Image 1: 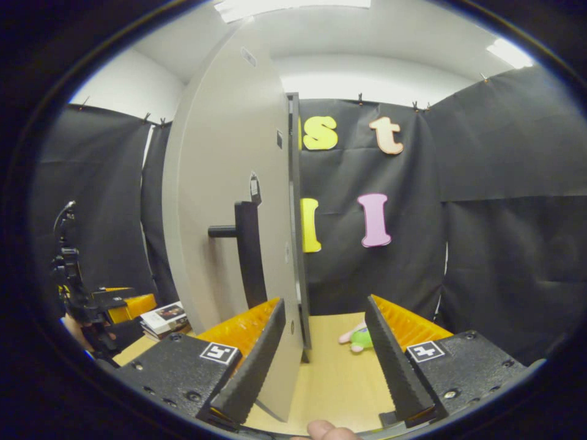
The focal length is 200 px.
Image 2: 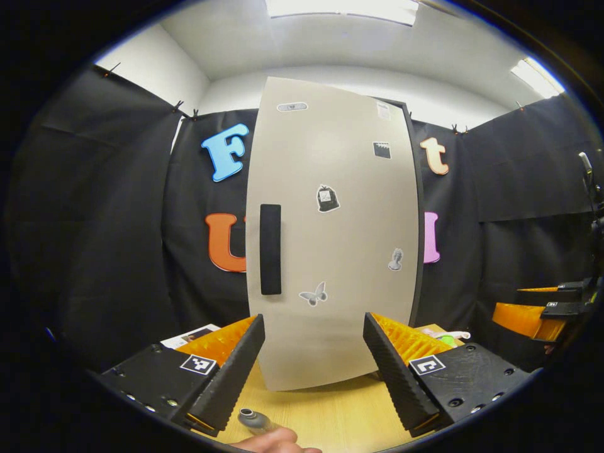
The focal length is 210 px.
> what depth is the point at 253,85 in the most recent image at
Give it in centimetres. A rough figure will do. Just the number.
94
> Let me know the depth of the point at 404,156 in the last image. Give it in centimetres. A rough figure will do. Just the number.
38
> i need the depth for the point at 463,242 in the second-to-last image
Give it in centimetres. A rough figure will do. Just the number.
67
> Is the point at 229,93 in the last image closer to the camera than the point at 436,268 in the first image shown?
no
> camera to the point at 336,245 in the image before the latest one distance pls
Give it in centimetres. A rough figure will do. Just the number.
89
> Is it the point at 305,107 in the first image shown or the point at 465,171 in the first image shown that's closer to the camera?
point at 465,171 in the first image shown
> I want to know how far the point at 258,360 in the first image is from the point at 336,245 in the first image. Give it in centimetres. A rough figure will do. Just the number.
85
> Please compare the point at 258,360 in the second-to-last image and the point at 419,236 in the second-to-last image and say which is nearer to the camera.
point at 258,360 in the second-to-last image
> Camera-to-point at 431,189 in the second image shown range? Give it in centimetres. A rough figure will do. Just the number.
89
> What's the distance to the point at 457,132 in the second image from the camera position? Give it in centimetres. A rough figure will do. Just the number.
88
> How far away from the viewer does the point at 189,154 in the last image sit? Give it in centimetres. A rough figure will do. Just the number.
89
